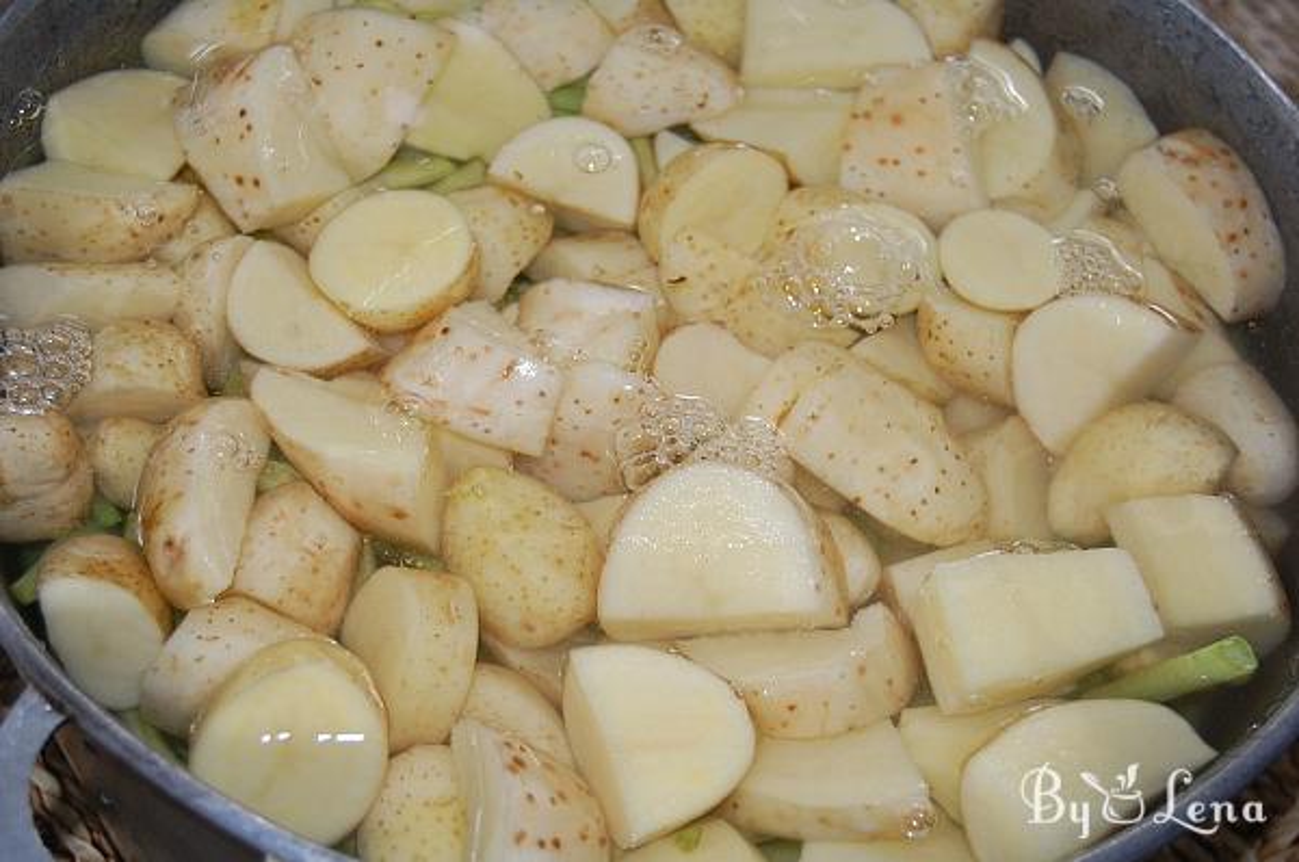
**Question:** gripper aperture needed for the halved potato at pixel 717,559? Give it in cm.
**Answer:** 4.9 cm

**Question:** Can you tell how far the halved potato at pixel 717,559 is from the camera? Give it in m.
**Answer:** 0.451 m

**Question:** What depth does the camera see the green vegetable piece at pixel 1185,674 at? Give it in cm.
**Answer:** 44.7 cm

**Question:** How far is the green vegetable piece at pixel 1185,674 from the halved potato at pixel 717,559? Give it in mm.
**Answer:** 99 mm

